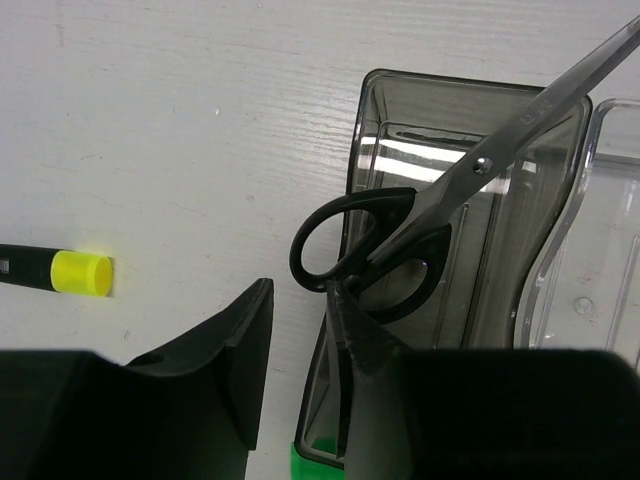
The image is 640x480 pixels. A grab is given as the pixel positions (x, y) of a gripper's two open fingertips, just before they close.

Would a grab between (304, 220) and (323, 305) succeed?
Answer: Yes

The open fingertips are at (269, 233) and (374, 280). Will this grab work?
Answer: No

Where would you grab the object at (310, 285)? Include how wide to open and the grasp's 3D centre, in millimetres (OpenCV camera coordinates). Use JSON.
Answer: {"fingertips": [[303, 219], [326, 305]], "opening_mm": 45, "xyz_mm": [1, 10, 199]}

